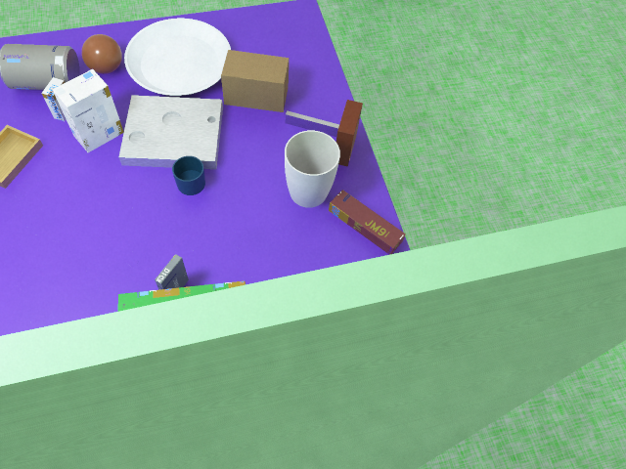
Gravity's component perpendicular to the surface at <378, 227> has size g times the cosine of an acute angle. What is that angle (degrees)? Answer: 0
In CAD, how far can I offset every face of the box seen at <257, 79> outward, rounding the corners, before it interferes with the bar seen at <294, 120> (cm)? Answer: 1.6
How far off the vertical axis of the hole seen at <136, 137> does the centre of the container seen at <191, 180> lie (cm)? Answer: 11.7
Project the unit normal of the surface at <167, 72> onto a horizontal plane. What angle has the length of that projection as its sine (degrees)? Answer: 0
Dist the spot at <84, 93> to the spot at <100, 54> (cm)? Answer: 15.1
